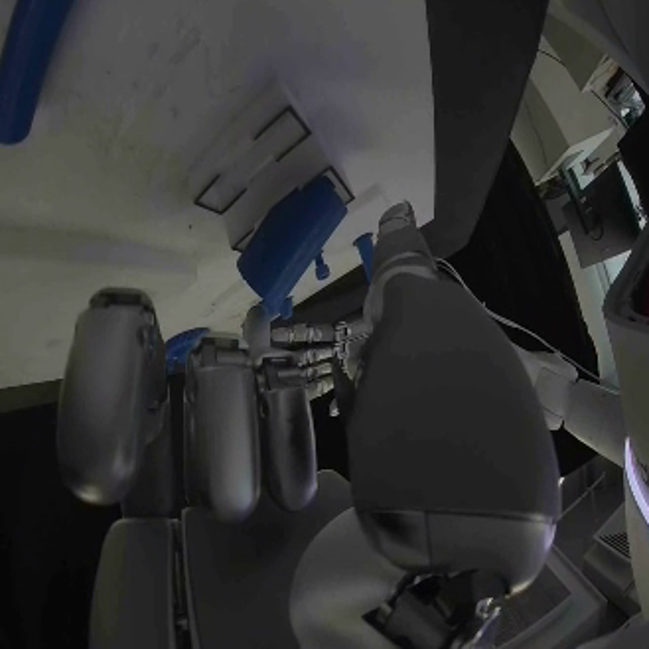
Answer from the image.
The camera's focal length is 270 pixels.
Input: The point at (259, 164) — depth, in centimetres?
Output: 10.6
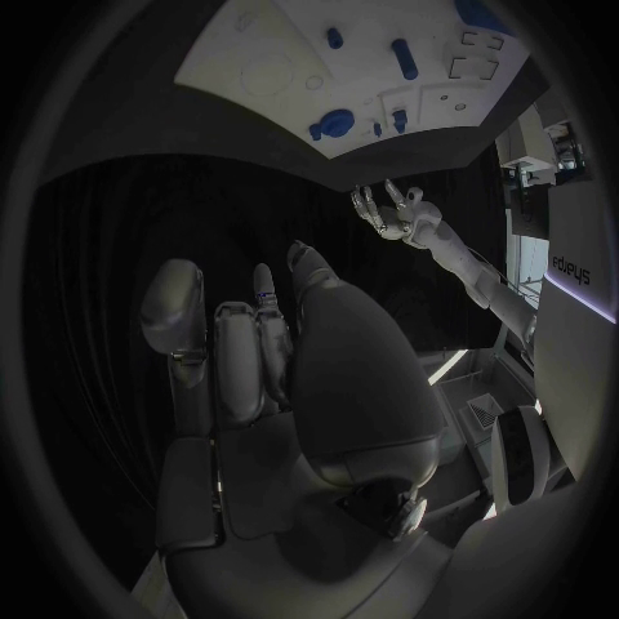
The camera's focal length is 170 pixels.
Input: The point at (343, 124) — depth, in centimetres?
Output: 22.4
